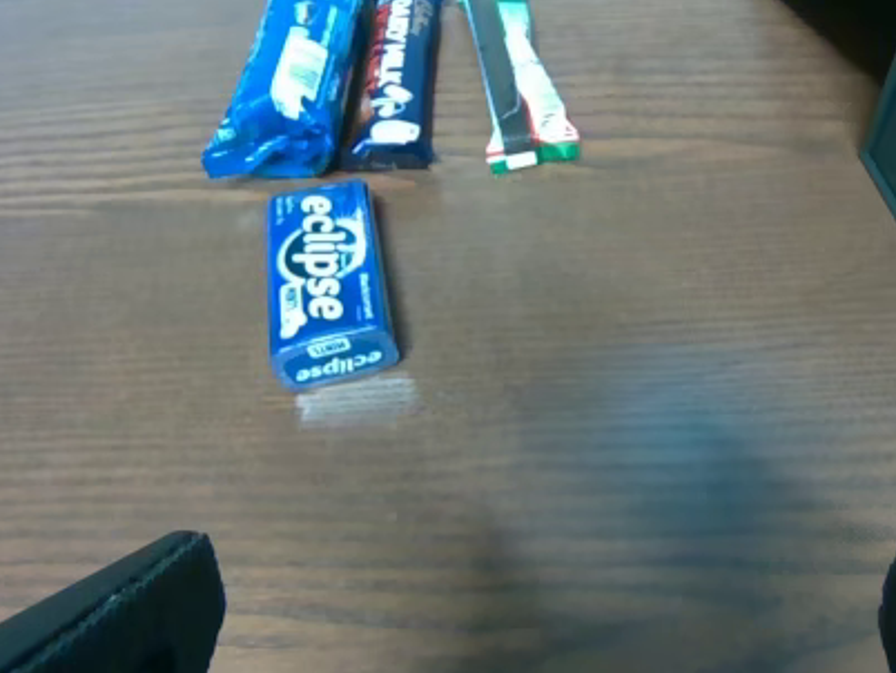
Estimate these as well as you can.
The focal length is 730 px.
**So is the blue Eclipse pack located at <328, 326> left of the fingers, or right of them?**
Left

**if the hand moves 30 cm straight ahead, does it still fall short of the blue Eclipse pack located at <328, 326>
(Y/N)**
N

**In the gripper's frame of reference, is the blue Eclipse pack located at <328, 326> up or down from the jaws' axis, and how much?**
Down by 3.3 cm

